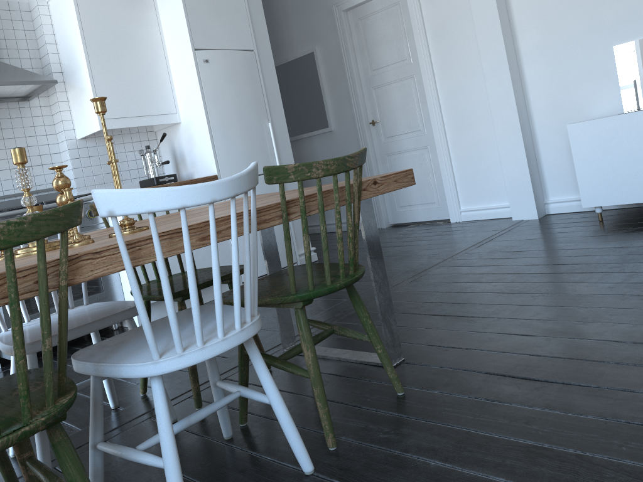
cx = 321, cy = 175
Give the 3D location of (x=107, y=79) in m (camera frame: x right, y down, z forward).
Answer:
(-1.50, -0.67, 3.87)

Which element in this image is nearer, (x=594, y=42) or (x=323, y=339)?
(x=323, y=339)

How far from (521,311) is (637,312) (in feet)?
1.48

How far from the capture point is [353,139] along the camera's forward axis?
604 cm

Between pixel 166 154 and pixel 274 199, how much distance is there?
284 centimetres

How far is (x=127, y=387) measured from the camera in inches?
96.6

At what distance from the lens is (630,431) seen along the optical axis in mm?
1370

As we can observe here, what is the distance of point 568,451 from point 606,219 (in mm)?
3075

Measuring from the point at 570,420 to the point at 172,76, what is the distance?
3589mm

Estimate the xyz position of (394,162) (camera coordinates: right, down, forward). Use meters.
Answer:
(0.76, -0.14, 5.79)

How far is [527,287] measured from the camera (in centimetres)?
274

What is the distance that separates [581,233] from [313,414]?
265cm

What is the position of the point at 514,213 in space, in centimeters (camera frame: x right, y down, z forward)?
(165, 33, 472)

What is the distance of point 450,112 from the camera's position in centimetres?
520

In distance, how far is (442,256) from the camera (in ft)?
12.6

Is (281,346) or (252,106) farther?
(252,106)

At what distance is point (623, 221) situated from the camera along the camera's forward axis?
381 cm

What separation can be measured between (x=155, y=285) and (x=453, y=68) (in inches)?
146

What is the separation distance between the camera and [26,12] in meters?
4.04

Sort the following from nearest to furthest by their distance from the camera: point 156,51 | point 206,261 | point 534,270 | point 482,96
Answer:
point 534,270, point 206,261, point 156,51, point 482,96

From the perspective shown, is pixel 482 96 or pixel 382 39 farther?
pixel 382 39

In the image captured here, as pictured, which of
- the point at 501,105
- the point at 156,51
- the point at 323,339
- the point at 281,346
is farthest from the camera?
the point at 501,105

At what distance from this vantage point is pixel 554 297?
251 cm
